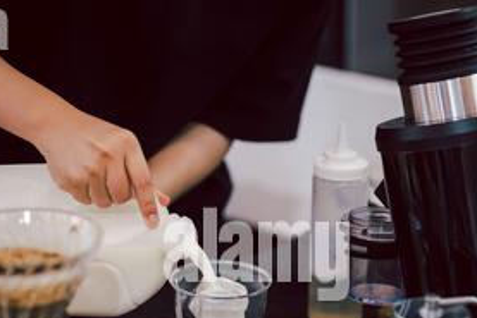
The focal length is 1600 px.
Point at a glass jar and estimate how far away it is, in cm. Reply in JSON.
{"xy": [374, 258], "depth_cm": 147.3}
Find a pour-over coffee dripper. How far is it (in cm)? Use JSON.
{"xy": [28, 299], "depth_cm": 110.5}
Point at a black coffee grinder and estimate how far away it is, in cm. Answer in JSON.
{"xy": [474, 217], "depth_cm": 130.7}
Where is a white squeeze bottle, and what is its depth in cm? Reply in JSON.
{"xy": [331, 236], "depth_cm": 153.4}
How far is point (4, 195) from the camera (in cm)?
135.9
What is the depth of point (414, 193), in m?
1.31
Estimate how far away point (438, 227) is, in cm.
131.5
